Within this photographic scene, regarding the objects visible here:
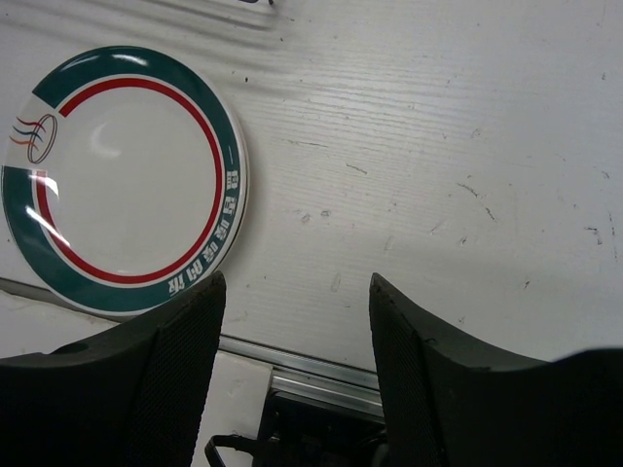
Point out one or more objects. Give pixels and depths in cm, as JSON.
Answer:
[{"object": "teal-rimmed plate", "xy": [127, 185], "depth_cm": 30.2}]

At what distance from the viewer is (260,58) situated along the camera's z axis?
287mm

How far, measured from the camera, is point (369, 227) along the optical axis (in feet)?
0.905

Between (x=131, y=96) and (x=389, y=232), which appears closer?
(x=389, y=232)

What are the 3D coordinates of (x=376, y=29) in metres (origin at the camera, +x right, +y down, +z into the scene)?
(0.046, -0.151, 0.272)

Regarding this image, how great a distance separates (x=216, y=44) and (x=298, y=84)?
73mm

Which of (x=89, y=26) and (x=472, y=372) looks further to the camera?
(x=89, y=26)

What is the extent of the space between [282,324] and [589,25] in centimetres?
29.3

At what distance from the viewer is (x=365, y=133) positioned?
27.5cm

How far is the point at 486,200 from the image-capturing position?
262 mm

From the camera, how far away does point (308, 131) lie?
0.925 ft

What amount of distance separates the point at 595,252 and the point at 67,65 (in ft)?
1.315

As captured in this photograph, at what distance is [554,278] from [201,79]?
27.9 centimetres

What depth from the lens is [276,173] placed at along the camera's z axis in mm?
286

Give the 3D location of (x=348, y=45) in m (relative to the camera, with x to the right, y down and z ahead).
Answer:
(0.026, -0.141, 0.276)

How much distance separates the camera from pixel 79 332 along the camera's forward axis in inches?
12.30

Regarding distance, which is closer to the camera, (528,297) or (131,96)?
(528,297)

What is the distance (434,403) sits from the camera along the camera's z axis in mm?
68
